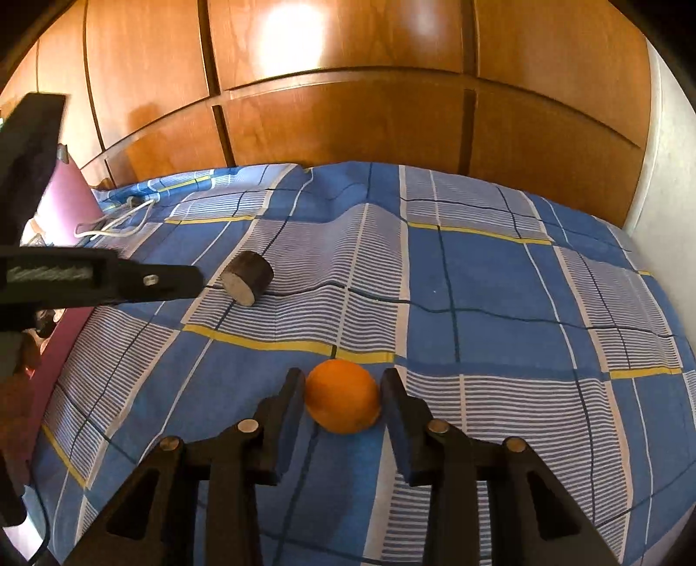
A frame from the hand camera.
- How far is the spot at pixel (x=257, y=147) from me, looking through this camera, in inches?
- That's 14.8 in.
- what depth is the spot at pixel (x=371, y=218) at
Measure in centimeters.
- Somewhere near 22.8 cm.
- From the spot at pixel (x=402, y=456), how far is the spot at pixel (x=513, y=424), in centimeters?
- 8.8 cm
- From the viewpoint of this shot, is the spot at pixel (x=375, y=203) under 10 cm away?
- no
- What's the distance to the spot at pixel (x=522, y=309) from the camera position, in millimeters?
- Roughly 173 mm from the viewpoint.
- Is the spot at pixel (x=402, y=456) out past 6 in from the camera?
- no
